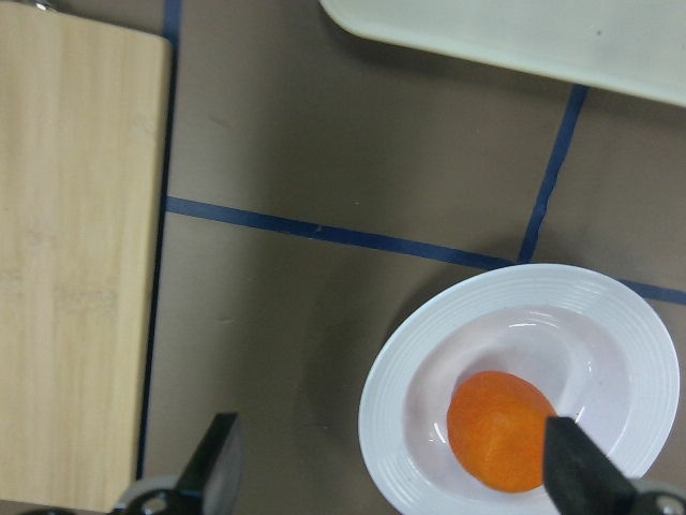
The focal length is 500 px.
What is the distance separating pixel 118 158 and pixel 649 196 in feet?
1.206

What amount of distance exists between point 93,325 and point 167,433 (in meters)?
0.105

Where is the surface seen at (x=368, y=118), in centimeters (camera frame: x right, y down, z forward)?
(1.4, -9.2, 33.0)

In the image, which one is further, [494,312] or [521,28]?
[494,312]

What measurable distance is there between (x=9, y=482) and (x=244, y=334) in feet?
0.755

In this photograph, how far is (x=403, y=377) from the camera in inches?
14.00

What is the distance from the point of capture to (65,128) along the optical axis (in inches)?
12.57

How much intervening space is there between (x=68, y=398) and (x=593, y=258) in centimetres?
40.6

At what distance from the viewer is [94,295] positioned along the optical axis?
350 millimetres

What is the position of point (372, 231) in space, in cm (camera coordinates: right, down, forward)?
(1.8, -1.8, 35.4)

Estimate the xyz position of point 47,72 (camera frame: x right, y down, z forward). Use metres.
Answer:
(-0.188, -0.116, 0.310)

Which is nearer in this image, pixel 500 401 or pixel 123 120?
pixel 123 120

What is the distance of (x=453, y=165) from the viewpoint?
342mm

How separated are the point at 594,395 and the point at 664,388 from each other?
4.9 cm

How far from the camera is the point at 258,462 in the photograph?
40.6 centimetres

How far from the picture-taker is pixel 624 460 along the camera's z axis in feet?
1.292

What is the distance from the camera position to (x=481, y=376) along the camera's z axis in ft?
1.212

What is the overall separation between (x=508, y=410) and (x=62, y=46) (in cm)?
37.0

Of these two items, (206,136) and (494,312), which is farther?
(494,312)

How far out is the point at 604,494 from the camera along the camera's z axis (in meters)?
0.112

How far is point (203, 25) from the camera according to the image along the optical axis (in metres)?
0.310
